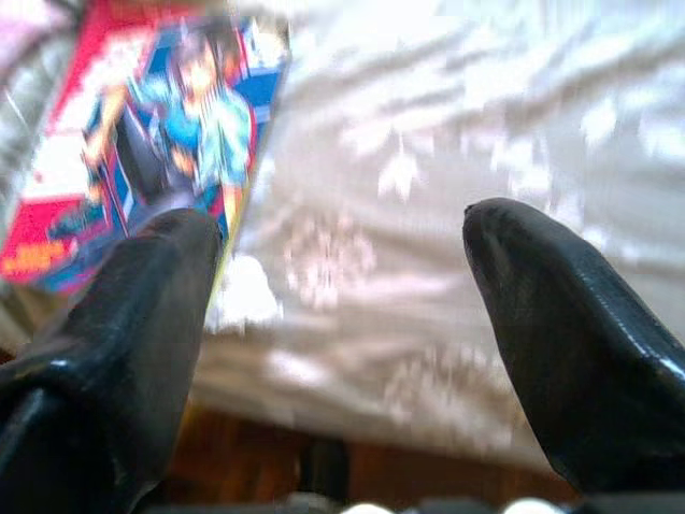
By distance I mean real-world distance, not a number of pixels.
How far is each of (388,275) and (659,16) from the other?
0.274 m

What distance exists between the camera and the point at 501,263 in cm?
8.4

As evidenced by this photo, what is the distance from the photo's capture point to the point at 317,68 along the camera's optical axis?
1.016ft

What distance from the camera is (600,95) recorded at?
0.986ft

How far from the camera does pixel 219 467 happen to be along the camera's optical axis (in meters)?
0.826

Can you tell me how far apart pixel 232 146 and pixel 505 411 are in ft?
0.810

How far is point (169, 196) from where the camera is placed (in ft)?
0.925

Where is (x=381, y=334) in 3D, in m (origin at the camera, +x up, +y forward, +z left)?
(-0.050, 0.279, -0.025)

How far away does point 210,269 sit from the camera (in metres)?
0.093

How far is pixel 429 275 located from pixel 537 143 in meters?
0.120

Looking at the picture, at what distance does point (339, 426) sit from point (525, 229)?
24.8cm

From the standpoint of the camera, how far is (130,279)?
0.203 feet

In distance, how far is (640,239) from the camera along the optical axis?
279mm

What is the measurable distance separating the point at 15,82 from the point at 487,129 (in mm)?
328

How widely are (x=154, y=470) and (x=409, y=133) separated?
0.271 m

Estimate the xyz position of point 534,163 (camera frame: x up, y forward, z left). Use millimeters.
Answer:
(63, 293, -131)

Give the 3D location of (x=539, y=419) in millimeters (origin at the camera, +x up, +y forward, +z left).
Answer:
(-28, 73, -33)

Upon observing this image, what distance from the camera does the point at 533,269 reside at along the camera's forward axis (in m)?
0.072
